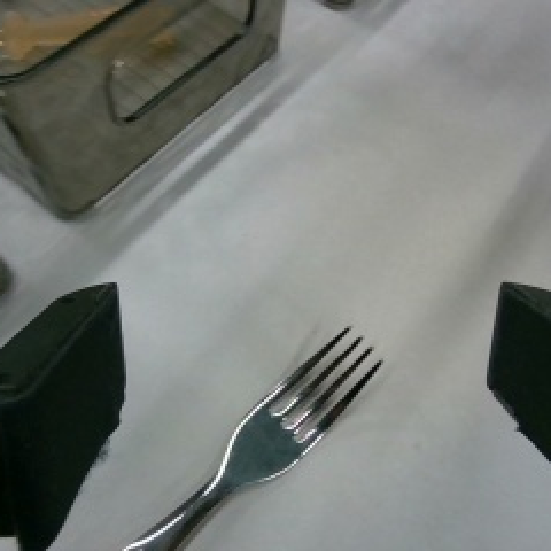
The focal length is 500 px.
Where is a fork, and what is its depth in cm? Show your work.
Pixel: (283, 428)
Opposite edges: (233, 434), (275, 476)
Size in the image = √((275 - 233)² + (476 - 434)²) = 59 px
True size ≈ 2.0 cm
Distance = focal length · true size / size in the image = 500 · 2.0 / 59 = 16.9 cm
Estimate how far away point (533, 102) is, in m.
0.268
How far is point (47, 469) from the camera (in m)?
0.068
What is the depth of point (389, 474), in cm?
17.7
